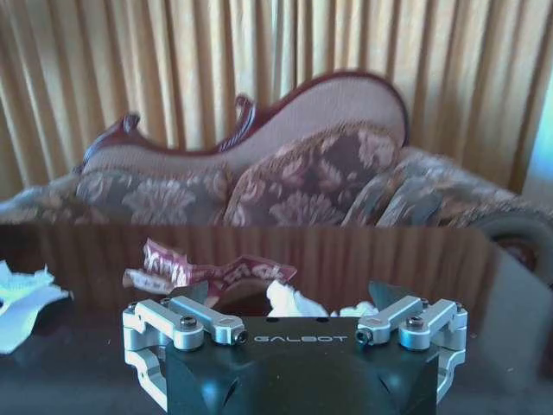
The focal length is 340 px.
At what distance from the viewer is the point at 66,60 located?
2.10 metres

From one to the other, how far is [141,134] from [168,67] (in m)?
0.61

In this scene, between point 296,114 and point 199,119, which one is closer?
point 296,114

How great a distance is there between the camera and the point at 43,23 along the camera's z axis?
2025 mm

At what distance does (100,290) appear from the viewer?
0.39 m

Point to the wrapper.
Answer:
(203, 269)

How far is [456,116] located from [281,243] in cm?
210.6

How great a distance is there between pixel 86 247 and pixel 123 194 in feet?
3.52

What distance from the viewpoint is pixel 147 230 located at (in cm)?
54.7

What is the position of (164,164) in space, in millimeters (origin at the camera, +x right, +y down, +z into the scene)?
(-533, -221, 1661)

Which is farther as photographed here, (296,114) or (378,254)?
(296,114)

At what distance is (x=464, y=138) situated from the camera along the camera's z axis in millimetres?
2167

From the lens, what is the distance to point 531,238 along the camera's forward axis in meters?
0.87

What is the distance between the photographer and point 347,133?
140.3 cm

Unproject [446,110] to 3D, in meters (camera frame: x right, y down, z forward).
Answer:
(1.107, -0.636, 2.150)

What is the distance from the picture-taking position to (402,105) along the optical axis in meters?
1.61

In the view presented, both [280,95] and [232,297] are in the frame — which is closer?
[232,297]

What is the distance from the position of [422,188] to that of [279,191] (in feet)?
2.04
